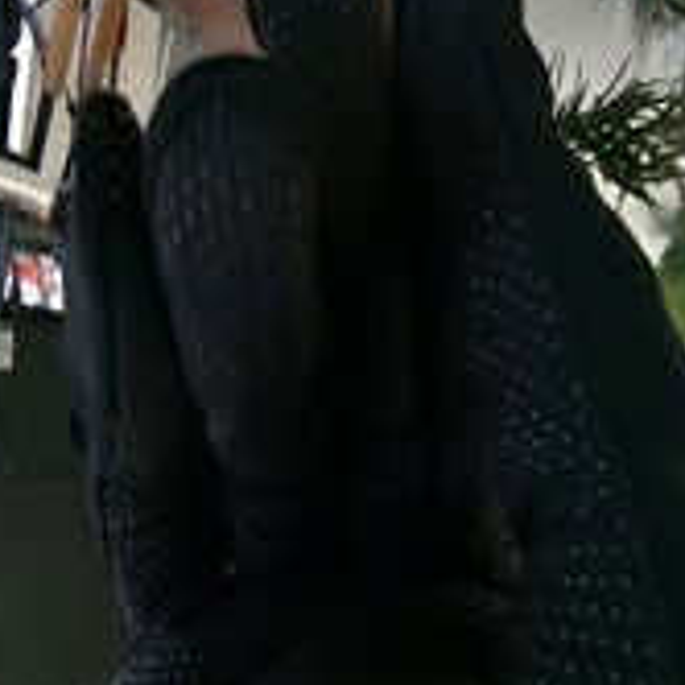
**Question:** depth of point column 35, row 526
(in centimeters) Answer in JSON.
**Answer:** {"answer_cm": 72.2}

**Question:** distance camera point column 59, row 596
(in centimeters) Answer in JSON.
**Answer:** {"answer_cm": 76.0}

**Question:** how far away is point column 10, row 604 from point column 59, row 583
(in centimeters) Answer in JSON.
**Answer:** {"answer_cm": 7.2}

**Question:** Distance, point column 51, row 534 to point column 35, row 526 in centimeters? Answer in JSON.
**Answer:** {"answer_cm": 2.8}

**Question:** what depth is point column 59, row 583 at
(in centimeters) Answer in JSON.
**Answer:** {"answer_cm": 75.9}

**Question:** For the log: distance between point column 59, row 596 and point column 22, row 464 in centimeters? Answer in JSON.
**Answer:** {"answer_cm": 14.5}

